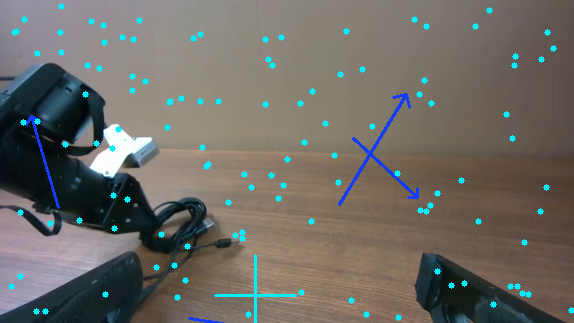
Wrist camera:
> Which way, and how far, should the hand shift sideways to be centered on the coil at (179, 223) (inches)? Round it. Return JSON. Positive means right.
{"right_in": -6}
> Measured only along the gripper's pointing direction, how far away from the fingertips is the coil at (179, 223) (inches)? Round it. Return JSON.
{"estimate_in": 11}
